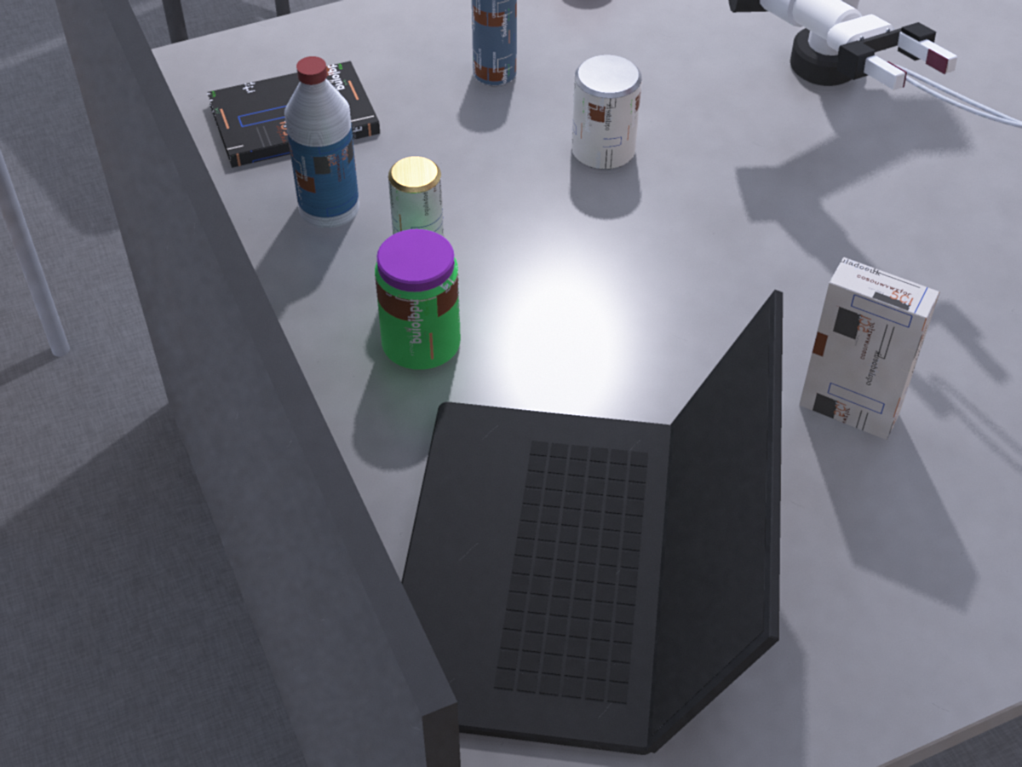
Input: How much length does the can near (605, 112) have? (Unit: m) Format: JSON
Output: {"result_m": 0.13}
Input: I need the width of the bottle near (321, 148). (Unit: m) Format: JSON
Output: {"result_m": 0.07}
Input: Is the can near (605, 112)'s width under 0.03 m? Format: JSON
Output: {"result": false}
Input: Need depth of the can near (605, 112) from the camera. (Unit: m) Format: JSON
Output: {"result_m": 1.57}
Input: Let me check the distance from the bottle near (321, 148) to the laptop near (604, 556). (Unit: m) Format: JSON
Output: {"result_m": 0.53}
